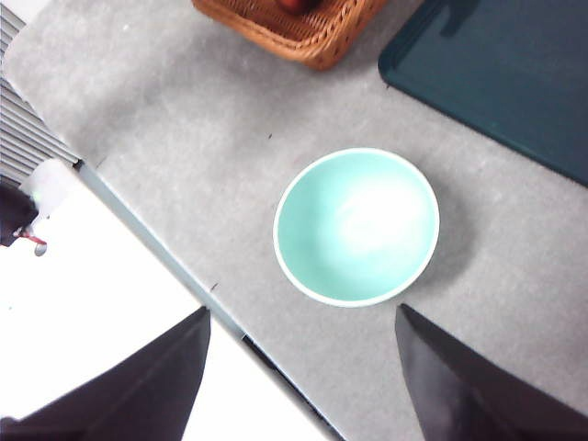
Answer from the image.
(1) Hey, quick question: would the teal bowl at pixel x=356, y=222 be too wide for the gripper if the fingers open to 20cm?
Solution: No
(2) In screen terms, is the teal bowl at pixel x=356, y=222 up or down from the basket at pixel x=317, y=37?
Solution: Down
